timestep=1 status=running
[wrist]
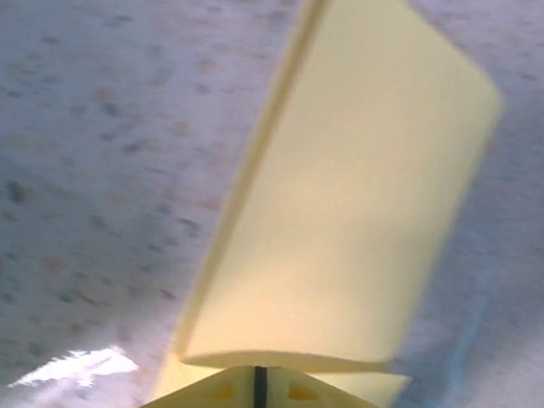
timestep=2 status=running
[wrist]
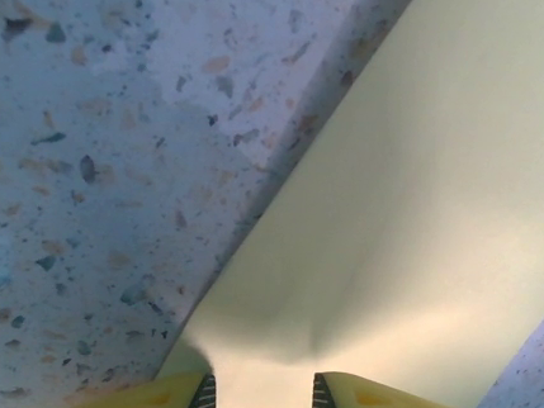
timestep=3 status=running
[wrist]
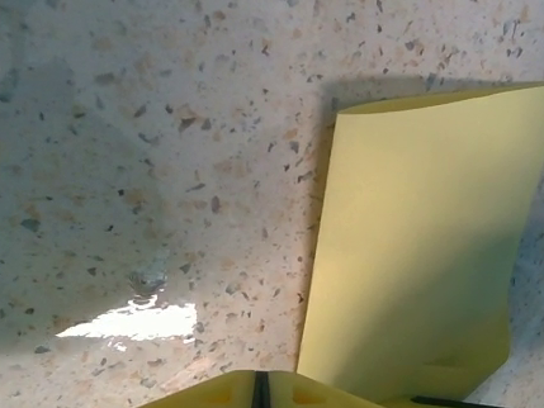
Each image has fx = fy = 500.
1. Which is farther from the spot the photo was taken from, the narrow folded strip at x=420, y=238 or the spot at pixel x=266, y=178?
The narrow folded strip at x=420, y=238
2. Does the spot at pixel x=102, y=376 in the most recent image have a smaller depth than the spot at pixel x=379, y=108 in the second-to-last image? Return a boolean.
False
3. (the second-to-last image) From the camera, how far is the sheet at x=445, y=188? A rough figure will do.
~9 cm
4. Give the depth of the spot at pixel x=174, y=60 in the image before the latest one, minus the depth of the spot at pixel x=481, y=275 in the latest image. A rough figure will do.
-11 cm
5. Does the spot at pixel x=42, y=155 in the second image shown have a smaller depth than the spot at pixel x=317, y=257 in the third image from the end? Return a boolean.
True
